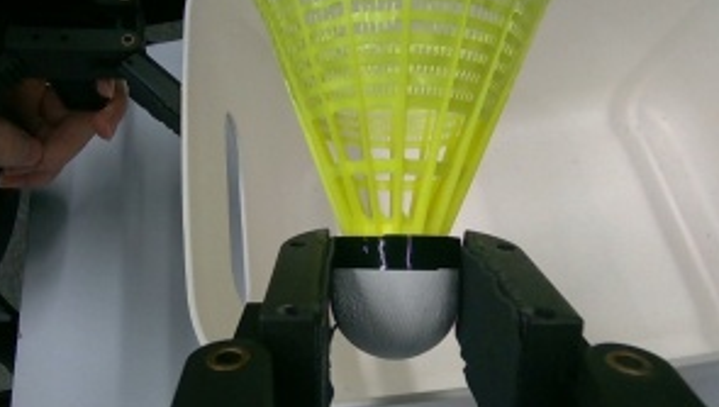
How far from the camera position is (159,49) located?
0.382 m

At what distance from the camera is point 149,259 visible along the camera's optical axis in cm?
30.8

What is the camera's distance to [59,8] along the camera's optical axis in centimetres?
21.0

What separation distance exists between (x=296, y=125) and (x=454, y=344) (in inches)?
5.68

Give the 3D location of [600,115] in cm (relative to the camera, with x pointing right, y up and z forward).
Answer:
(14.5, 5.3, 32.7)

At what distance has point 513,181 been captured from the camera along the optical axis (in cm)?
31.5

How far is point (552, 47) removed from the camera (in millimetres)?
293

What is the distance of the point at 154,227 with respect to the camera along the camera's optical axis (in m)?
0.318

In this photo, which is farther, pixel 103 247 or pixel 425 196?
pixel 103 247

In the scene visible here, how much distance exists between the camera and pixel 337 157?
9.4cm

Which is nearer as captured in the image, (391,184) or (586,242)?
(391,184)

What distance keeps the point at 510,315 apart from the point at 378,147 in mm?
37

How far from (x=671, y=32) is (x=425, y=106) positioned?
0.854 ft

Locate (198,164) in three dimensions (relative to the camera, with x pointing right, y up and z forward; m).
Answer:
(-0.051, 0.012, 0.169)

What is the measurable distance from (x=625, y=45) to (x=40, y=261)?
358mm

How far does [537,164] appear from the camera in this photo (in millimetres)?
319

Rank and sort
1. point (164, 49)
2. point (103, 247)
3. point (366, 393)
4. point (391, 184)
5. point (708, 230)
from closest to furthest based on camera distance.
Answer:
point (391, 184) → point (366, 393) → point (708, 230) → point (103, 247) → point (164, 49)

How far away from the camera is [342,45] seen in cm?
8.8

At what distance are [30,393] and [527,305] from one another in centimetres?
29.9

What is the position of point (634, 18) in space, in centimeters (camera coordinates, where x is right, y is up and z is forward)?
(14.2, 9.6, 28.3)

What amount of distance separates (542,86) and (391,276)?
25.5 cm

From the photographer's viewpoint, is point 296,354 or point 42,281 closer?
point 296,354

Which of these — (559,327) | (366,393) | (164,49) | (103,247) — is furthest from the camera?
(164,49)
